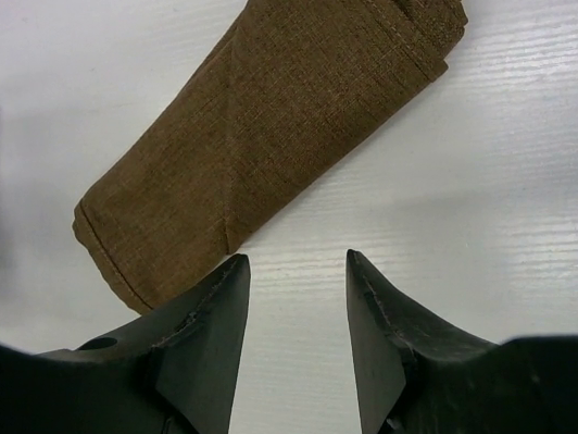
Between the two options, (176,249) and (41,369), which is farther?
(176,249)

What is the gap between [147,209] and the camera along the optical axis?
249 mm

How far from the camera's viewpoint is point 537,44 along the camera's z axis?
0.18m

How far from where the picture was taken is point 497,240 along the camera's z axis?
0.21 m

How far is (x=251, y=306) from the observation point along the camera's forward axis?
0.27 meters

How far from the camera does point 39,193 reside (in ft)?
1.00

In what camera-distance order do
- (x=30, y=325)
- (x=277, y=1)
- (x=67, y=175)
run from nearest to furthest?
(x=277, y=1), (x=67, y=175), (x=30, y=325)

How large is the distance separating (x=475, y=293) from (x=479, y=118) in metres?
0.09

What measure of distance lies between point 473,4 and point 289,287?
17.6 centimetres

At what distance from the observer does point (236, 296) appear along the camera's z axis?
12.1 centimetres

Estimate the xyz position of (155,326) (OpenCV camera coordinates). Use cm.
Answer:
(-2.6, 2.2, 8.6)

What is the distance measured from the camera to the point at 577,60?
0.594 ft

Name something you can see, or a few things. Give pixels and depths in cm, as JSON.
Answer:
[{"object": "narrow brown case", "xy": [277, 107], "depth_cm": 20.6}]

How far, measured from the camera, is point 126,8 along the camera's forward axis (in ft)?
0.82

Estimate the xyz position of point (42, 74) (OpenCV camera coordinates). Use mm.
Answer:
(-158, -92, 280)

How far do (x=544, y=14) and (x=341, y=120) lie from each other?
3.98 inches

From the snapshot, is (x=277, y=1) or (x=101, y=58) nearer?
(x=277, y=1)

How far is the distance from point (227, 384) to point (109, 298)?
0.23 m
